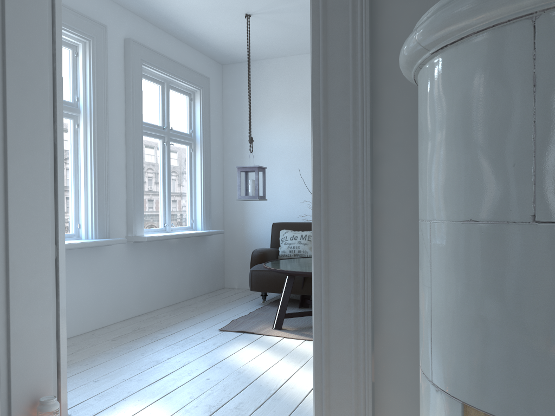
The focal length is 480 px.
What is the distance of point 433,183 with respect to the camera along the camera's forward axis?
920 millimetres

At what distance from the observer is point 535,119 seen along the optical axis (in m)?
0.72

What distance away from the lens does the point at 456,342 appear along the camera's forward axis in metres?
0.85

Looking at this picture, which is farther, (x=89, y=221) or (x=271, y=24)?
(x=271, y=24)

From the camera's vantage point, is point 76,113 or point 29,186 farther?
point 76,113

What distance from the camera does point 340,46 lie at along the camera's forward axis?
4.54ft

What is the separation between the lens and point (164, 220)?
16.3 feet

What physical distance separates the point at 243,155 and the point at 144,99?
5.14 feet

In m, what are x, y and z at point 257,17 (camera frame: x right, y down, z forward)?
(-0.19, -1.90, 4.58)

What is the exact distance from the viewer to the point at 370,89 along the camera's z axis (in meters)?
1.37

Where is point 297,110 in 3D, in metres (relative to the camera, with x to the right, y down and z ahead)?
(0.23, -1.26, 5.69)

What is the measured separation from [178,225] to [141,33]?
1970 mm

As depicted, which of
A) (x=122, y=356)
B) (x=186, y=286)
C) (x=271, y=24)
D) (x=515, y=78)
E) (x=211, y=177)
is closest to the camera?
(x=515, y=78)

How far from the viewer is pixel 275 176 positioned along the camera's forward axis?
5803 mm

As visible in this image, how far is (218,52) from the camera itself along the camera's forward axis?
18.3 feet

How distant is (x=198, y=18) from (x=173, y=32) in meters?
0.46

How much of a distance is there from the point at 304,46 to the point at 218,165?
1730mm

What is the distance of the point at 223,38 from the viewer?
5.13 meters

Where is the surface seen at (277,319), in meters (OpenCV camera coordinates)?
(0.00, 0.84, 3.92)

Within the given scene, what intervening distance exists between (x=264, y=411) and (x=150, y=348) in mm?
1375

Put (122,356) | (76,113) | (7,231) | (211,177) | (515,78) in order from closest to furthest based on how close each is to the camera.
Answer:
(515,78) → (7,231) → (122,356) → (76,113) → (211,177)

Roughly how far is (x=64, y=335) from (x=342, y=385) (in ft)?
4.67

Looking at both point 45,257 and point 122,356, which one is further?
point 122,356
